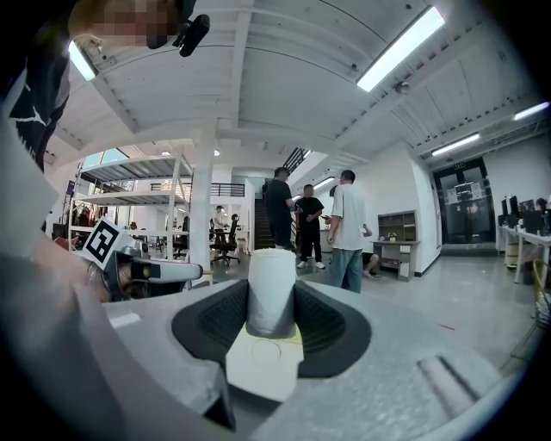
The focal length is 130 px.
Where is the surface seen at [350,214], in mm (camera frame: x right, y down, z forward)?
(882, -41, 1362)

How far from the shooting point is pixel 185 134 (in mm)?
1737

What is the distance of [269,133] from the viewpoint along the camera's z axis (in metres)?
2.051

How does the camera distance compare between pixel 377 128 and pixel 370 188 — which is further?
pixel 370 188

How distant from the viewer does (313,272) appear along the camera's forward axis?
2.215m

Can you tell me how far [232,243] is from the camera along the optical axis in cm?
289.8

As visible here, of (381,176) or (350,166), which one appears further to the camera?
(350,166)

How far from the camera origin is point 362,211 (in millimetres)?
1401

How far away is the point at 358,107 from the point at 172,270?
2738 millimetres

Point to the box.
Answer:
(263, 366)

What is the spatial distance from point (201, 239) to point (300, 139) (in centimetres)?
237.8

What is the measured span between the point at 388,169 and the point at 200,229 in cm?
393.0

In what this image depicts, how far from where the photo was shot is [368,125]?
167.5cm

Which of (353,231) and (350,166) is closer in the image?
(353,231)

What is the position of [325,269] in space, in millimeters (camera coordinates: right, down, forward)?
(1001, 1005, 2346)

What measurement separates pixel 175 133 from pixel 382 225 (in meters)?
4.582

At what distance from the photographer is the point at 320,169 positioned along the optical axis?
3.400 m

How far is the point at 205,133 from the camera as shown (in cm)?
175.6
